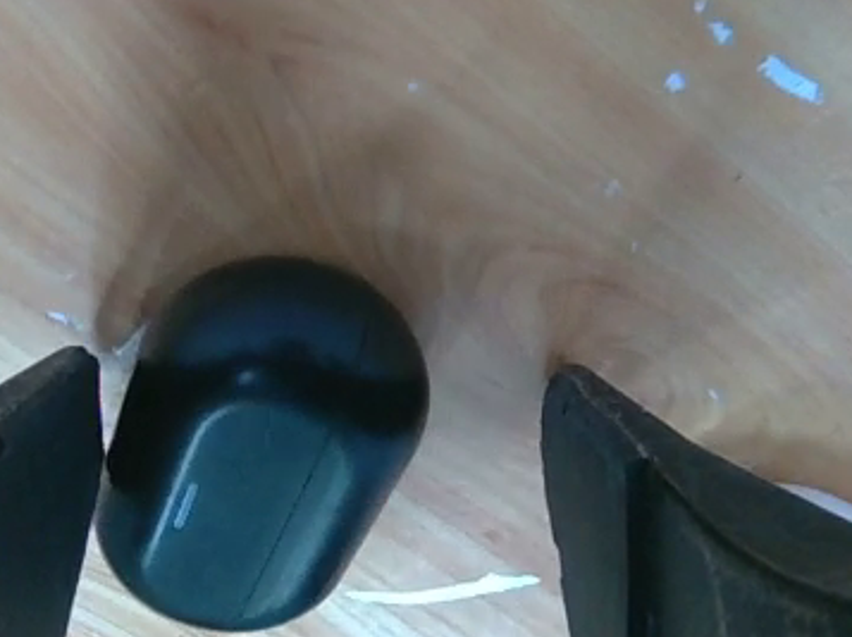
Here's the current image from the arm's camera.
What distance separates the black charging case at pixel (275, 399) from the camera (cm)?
13.0 centimetres
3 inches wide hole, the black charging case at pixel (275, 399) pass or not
yes
